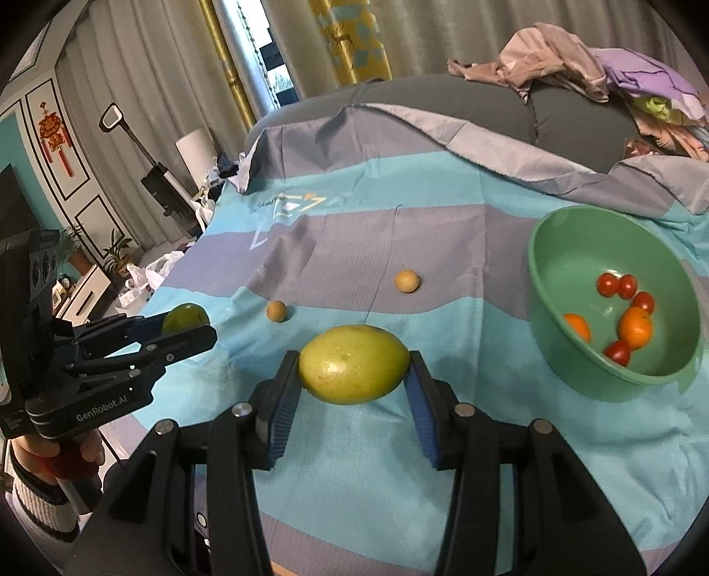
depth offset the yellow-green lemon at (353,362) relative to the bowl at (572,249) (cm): -13.6
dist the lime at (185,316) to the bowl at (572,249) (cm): 37.4
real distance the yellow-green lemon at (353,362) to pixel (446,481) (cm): 12.3
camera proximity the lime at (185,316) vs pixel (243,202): lime at (185,316)
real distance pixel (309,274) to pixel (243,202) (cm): 38.7
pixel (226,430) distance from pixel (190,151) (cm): 134.6
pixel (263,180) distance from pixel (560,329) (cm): 74.2
